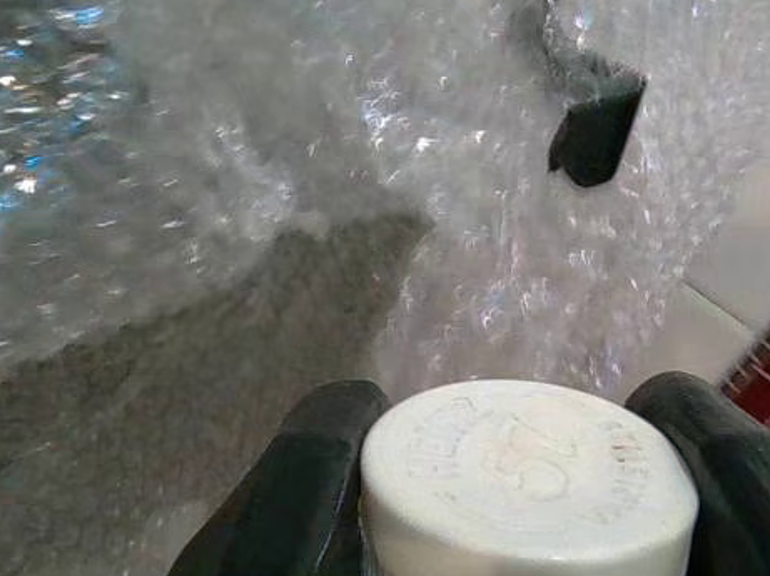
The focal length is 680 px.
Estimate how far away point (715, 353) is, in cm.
65.4
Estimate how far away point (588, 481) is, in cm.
7.1
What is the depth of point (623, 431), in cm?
8.1
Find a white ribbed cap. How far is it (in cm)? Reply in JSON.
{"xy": [530, 511], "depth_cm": 6.6}
